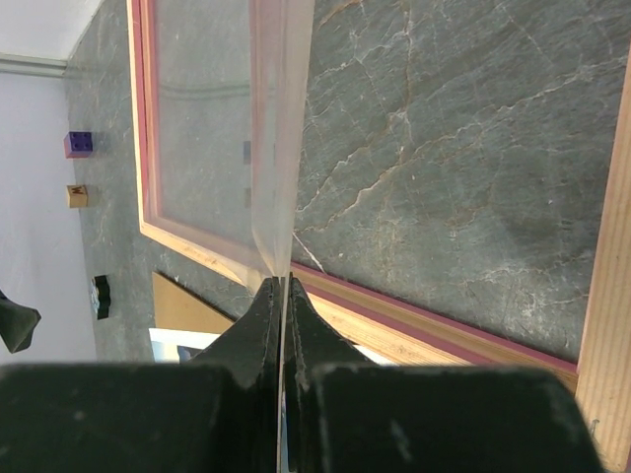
the spot at pixel [385, 190] vs the spot at pixel [584, 169] closest ... The spot at pixel [584, 169]
the spot at pixel [182, 350] vs the spot at pixel [111, 285] closest ... The spot at pixel [182, 350]
the spot at pixel [568, 345] vs the spot at pixel [357, 135] closest ... The spot at pixel [568, 345]
